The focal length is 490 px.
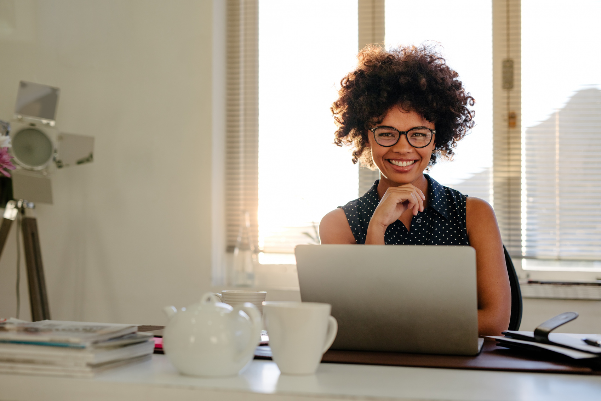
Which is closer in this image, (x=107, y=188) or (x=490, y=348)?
(x=490, y=348)

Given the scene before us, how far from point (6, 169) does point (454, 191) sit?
6.57 feet

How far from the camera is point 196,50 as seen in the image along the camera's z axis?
2.64m

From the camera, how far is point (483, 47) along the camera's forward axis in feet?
8.49

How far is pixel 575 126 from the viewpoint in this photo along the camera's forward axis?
2.47 metres

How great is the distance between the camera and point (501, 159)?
2547mm

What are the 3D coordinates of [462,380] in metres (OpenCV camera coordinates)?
(0.21, 0.24, 0.65)

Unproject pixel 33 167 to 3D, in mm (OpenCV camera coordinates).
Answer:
(-1233, -153, 2279)

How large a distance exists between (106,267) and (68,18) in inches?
55.3

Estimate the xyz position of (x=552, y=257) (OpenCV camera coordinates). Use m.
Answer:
(1.27, 0.29, 2.49)

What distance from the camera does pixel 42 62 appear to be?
278 centimetres

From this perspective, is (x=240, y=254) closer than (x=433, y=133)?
No

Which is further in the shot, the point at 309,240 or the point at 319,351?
the point at 309,240

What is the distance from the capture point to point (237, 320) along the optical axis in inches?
26.8

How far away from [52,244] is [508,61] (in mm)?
2648

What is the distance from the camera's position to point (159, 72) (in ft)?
8.75

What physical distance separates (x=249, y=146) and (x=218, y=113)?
0.80 ft

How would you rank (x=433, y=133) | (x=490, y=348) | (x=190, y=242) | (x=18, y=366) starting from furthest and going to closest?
(x=190, y=242) > (x=433, y=133) > (x=490, y=348) > (x=18, y=366)

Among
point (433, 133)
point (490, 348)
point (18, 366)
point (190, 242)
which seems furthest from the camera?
point (190, 242)

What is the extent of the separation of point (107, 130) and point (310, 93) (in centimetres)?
114

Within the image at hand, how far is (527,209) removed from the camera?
2.51 meters

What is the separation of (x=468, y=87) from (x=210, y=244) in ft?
5.22

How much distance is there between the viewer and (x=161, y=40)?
8.74ft
